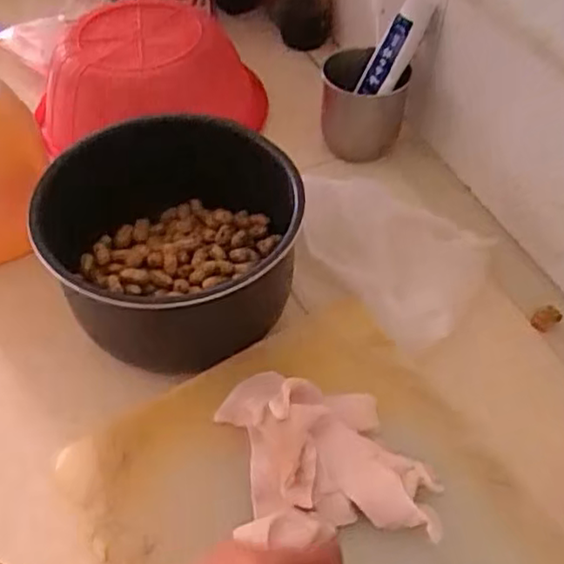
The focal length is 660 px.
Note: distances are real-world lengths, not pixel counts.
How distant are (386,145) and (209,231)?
0.283 metres

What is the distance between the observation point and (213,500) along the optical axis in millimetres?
510

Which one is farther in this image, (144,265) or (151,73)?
(151,73)

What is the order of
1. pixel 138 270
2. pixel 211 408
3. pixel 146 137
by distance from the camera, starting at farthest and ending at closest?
pixel 146 137, pixel 138 270, pixel 211 408

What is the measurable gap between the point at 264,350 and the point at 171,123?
0.253 metres

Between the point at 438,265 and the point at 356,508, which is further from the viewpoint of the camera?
the point at 438,265

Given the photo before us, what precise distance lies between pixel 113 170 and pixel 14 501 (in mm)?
362

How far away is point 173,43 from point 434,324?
45.9cm

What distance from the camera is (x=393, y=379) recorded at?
57.8cm

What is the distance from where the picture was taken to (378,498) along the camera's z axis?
490mm

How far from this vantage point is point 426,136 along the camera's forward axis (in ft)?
2.806

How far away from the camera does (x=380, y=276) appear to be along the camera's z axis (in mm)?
654

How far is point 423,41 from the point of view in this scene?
0.776 m

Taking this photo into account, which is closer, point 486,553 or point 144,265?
point 486,553

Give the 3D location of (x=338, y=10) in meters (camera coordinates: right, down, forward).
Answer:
(0.082, -0.398, 0.967)

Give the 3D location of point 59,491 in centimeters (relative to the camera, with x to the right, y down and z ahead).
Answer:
(-17.7, 16.7, 52.3)

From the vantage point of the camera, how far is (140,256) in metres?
0.630

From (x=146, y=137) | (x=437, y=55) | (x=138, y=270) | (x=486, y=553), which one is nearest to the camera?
(x=486, y=553)

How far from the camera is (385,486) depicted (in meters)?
0.490

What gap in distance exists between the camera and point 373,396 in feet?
1.842

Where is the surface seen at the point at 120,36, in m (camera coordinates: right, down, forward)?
(-0.199, -0.302, 0.814)

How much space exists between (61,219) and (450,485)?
537 mm

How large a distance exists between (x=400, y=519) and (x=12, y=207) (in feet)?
1.434
